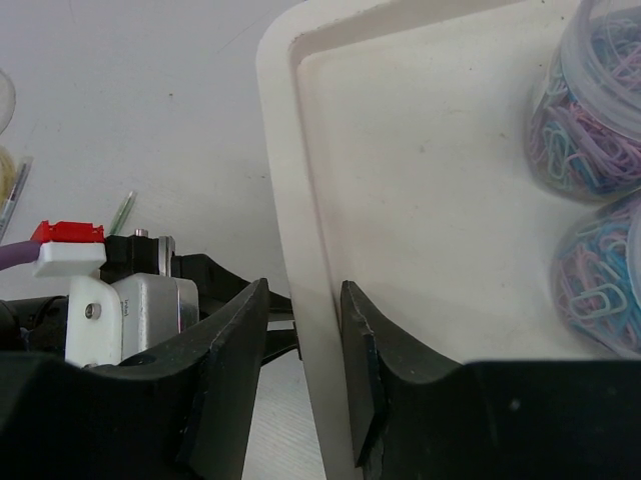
Assess if the point at x=300, y=135 is at a larger distance from the camera than the point at x=139, y=154. True or false?
Answer:
False.
Assess if the point at x=262, y=137 is at a larger distance from the camera than the point at x=531, y=269. True or false?
Answer:
True.
Judge whether the point at x=469, y=200 lies more than 23 centimetres away from the camera. True or false?
Answer:
False.
Tell me the distance between the camera and the point at x=311, y=261. [cm] Round it. Write numbers in words.
Answer:
Fifteen centimetres.
Report the point-to-point distance between the point at x=311, y=261 and the point at x=469, y=200. [cm] Round it. Write numbers in words.
Answer:
Seven centimetres.
